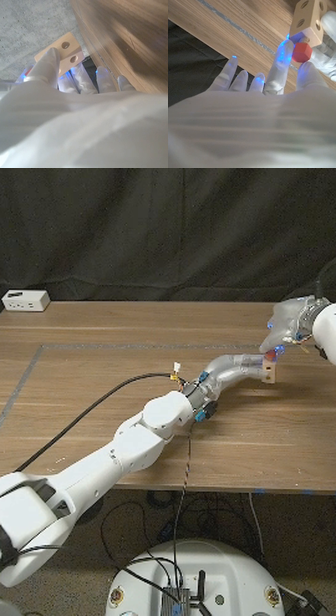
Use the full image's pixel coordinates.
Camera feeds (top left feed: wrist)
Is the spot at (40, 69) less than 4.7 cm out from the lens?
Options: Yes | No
No
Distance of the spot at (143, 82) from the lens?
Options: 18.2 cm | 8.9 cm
18.2 cm
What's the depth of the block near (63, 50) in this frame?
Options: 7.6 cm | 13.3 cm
13.3 cm
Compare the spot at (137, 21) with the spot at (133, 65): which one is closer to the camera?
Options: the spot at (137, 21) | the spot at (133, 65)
the spot at (137, 21)
